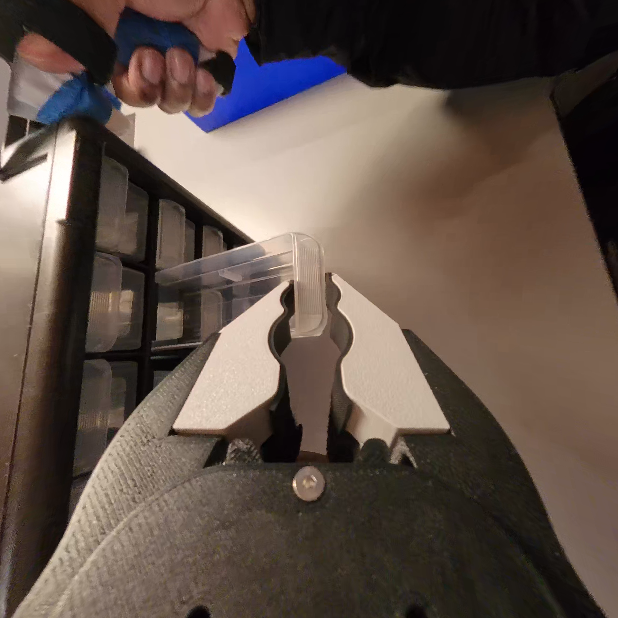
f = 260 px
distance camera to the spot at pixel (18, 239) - 13.6 cm
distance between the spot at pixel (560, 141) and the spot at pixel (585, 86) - 9.8 cm
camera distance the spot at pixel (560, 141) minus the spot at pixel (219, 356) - 16.4 cm
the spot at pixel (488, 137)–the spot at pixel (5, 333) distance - 41.2 cm
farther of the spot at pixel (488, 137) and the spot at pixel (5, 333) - the spot at pixel (488, 137)
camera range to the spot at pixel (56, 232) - 12.7 cm
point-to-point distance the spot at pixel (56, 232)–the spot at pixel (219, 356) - 11.6 cm
